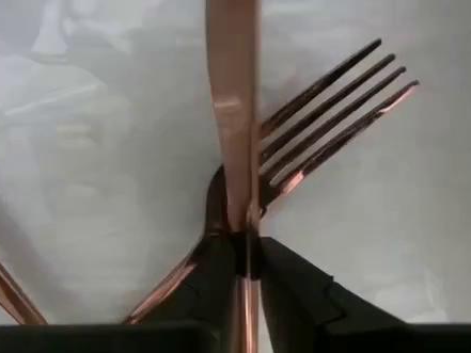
Would the fork near (328,107) have a bigger row number than the flat blade near (236,208) in an image array where row 0 is the top? -> No.
Rotating the picture 90 degrees counterclockwise, which would sit farther left, the flat blade near (236,208) or the knife near (232,127)? -> The knife.
Someone sees this photo reflected in a mirror. Which half, right or left, should they look at to find the fork near (328,107)? -> Left.
Were the wrist camera rolled upside down about its lens axis, would the flat blade near (236,208) show up to the left or right of the fork near (328,107)? -> Right.
